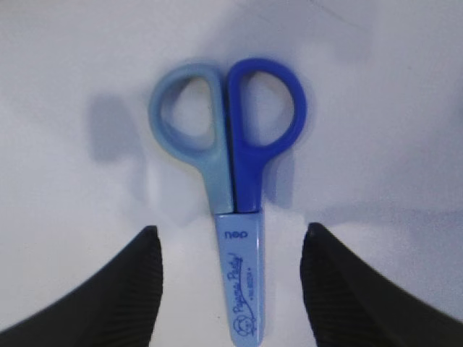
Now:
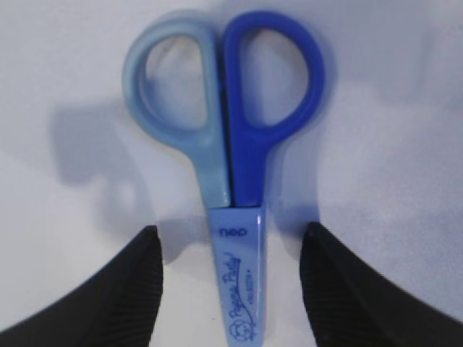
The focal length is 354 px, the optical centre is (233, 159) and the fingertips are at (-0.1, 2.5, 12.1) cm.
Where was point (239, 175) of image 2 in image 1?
[241, 185]
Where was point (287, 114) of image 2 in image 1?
[278, 137]
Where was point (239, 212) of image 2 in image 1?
[241, 217]
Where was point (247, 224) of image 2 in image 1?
[247, 227]
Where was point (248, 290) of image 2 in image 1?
[249, 287]
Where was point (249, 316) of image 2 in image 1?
[250, 312]
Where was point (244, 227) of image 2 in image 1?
[245, 230]
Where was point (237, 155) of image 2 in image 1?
[239, 168]
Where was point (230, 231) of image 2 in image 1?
[233, 234]
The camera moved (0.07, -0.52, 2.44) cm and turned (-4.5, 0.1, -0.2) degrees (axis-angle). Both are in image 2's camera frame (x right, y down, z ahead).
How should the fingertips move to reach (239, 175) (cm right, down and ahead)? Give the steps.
Same point in image 1: (241, 185)
Lens distortion: small
With the camera's turn undone = (241, 185) rotated by (4.5, -0.1, 0.2) degrees = (240, 157)
Parallax in y = 157 - 175 = -18 px
Pixels from centre = 157 - 159 = -2 px
Depth = (focal length * move down - pixels from centre * move ahead) / parallax = (354 * (-0.52) - (-2) * 2.44) / (-18) = (-184.08 - (-4.88)) / (-18) = -179.2 / (-18) = 10.0 cm
Right of the camera = (x - centre x) * depth / focal length = (239 - 233) * 10.0 / 354 = 0.2 cm
Down from the camera = (y - centre y) * depth / focal length = (175 - 159) * 10.0 / 354 = 0.5 cm
Offset = (right, down, depth) - fingertips = (0.2, 0.5, 10.0) - (-0.1, 2.5, 12.1) = (0.3, -2.0, -2.1) cm
Would closing now pinch that exact spot? no
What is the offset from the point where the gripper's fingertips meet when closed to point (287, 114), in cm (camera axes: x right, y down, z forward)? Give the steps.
Same point in image 1: (278, 137)
Lens distortion: small
With the camera's turn undone = (278, 137) rotated by (4.5, -0.1, 0.2) degrees = (278, 109)
Parallax in x = 278 - 287 = -9 px, too small to triangulate
Depth: about 10.1 cm
Right of the camera = (x - centre x) * depth / focal length = (287 - 233) * 10.1 / 354 = 1.5 cm
Down from the camera = (y - centre y) * depth / focal length = (114 - 159) * 10.1 / 354 = -1.3 cm
Offset = (right, down, depth) - fingertips = (1.5, -1.3, 10.1) - (-0.1, 2.5, 12.1) = (1.6, -3.8, -2.0) cm
Would closing now pinch that exact spot? no
